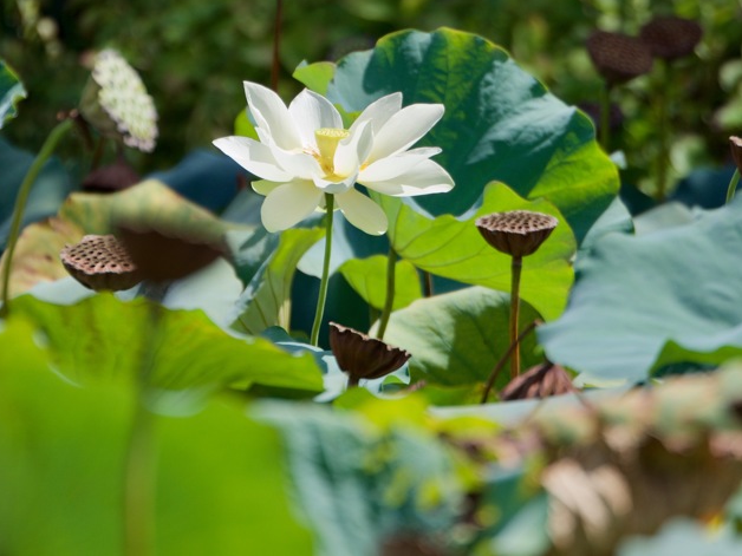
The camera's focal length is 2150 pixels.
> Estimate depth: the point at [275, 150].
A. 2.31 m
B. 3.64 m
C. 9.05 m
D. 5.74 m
A
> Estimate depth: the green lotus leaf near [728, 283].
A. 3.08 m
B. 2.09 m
B
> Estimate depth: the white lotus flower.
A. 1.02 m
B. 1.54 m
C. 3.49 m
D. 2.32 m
D
